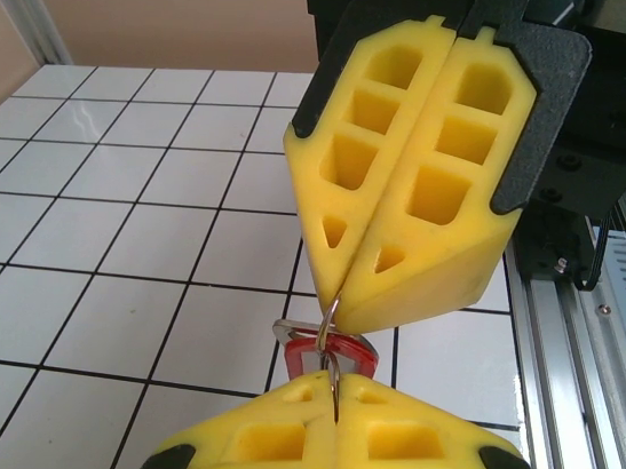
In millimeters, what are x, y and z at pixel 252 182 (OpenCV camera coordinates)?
(-70, -61, 529)

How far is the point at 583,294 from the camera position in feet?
1.30

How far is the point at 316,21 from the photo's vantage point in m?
0.14

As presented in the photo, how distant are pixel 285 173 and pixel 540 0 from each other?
1.487 ft

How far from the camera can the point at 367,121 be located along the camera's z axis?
0.10 m

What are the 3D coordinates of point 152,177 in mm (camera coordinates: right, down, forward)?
(-192, -68, 548)

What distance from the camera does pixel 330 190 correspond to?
92mm

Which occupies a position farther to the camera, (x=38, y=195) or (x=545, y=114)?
(x=38, y=195)

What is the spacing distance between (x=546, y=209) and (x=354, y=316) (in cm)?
41.6

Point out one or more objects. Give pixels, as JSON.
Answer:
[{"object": "keyring", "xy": [333, 340]}]

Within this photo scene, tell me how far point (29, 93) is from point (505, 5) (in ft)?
2.60

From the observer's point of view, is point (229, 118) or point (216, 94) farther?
point (216, 94)

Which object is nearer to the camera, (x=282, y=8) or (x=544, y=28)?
(x=544, y=28)

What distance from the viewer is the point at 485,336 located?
1.248ft

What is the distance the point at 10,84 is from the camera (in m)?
0.74

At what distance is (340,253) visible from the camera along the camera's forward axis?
0.09 metres

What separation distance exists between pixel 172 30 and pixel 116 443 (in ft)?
2.08

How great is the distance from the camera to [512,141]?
3.37 inches
